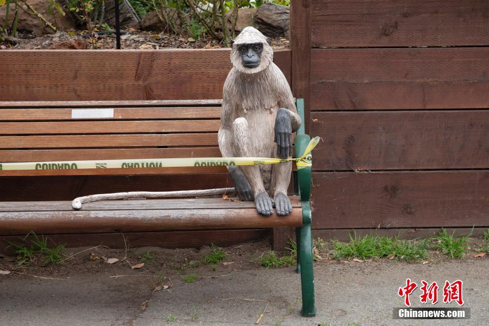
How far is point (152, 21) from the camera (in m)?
4.637
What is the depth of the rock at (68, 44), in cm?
402.7
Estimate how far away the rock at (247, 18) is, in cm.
445.3
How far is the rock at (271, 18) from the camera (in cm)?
427.7
